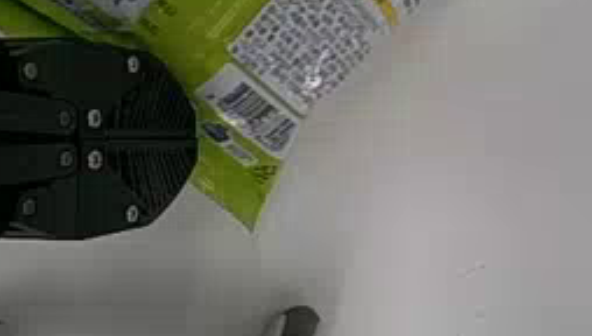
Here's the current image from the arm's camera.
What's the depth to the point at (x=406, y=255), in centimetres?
29.2 centimetres, roughly.
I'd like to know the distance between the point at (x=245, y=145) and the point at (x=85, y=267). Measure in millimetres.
About 92 millimetres apart.
